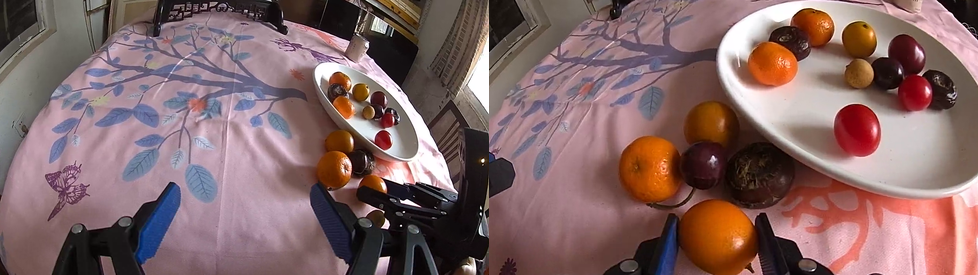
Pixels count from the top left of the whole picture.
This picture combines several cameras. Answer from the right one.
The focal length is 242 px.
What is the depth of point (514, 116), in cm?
27.5
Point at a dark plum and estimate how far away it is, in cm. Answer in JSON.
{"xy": [704, 165], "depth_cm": 12.6}
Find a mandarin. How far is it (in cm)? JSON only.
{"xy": [651, 168], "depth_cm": 13.0}
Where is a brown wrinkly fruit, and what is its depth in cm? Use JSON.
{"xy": [760, 175], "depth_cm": 12.6}
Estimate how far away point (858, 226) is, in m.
0.120
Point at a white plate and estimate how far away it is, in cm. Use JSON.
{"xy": [918, 155], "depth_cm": 12.7}
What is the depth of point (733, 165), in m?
0.136
